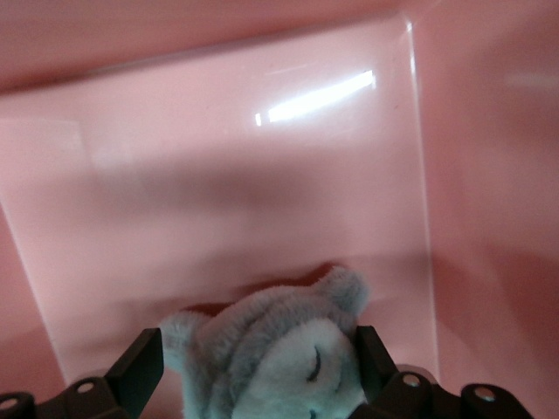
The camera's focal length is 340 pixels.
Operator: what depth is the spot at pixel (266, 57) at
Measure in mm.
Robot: Around 154 mm
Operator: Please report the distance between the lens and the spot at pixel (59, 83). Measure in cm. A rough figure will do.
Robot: Around 16 cm
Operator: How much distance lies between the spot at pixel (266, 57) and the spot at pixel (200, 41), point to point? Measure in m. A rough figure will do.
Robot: Around 0.03 m
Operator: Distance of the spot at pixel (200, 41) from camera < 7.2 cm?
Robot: No
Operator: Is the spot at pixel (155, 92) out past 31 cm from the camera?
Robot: No
